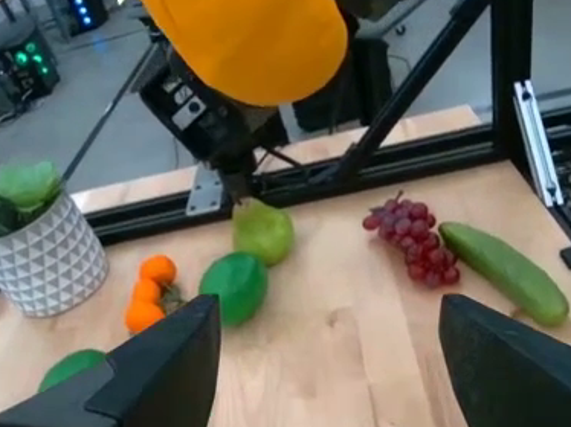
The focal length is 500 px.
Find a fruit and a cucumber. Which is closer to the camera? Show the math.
Fruit: pixel (235, 275), depth ≈ 50.3 cm
Cucumber: pixel (524, 282), depth ≈ 44.4 cm
Comparison: 44.4 < 50.3
Answer: cucumber
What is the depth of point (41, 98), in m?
4.48
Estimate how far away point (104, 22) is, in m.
5.70
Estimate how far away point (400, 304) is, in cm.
49.8
